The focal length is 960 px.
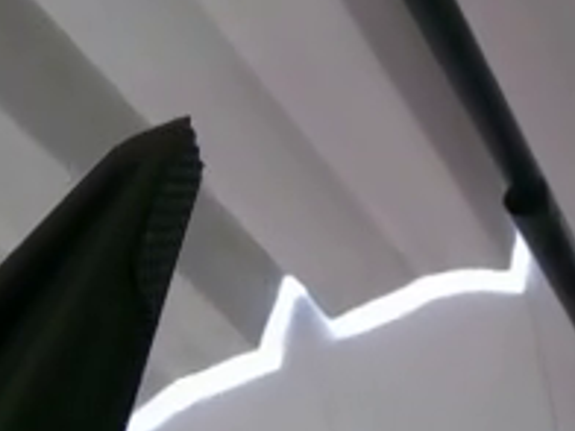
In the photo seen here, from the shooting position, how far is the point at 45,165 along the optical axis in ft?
3.706

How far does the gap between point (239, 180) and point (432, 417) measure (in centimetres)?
40.8

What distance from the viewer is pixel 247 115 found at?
1.081m

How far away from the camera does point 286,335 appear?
1.415 m

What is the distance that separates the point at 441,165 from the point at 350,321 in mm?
323

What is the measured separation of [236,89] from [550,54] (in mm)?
344

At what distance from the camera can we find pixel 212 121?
1097 millimetres

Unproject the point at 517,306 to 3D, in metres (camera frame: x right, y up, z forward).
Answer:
(0.314, -0.124, 1.283)

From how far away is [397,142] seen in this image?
1117 mm

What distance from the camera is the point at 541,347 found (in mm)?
1243

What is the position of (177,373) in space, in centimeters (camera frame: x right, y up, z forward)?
(-14.8, -22.5, 144.2)

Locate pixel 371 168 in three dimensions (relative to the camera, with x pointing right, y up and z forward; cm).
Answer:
(10.3, 5.7, 115.4)

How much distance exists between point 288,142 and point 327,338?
0.375m

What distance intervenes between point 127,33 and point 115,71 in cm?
5.2

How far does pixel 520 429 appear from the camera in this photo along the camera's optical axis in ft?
3.957

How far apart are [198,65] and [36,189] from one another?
10.23 inches

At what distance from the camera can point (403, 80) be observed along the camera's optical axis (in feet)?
3.418

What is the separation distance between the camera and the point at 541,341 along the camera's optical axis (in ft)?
4.092
